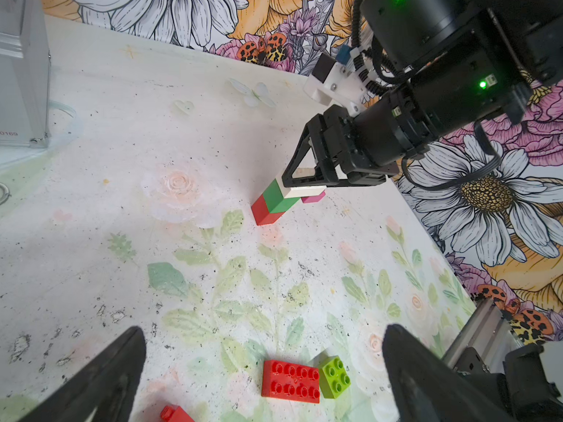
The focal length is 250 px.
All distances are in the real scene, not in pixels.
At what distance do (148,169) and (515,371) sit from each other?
545 mm

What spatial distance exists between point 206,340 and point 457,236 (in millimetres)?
677

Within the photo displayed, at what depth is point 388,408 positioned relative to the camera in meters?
0.347

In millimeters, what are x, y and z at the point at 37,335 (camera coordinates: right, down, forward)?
(-208, 99, 202)

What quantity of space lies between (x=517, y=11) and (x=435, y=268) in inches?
20.72

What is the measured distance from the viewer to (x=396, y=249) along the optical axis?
0.537 meters

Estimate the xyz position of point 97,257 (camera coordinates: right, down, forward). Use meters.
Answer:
(-0.193, 0.046, 0.250)

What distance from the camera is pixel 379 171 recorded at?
0.258m

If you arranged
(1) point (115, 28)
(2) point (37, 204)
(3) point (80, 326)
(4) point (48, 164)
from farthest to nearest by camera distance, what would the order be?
(1) point (115, 28)
(4) point (48, 164)
(2) point (37, 204)
(3) point (80, 326)

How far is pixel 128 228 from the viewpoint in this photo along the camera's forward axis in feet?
0.915

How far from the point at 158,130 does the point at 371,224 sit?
0.442 m

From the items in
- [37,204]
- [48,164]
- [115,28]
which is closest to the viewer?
[37,204]

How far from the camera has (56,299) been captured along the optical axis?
218 millimetres

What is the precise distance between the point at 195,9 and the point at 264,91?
0.204 metres

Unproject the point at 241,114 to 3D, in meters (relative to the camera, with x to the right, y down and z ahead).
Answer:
(-0.082, -0.184, 0.490)

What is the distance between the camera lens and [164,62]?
449 millimetres

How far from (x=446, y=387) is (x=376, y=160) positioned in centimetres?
20.5

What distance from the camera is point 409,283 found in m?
0.502

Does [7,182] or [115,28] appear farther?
[115,28]

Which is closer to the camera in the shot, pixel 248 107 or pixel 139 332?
pixel 139 332

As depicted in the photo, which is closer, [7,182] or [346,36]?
[7,182]

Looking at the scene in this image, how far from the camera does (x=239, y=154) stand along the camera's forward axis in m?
0.432

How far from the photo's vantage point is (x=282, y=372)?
27.6 cm
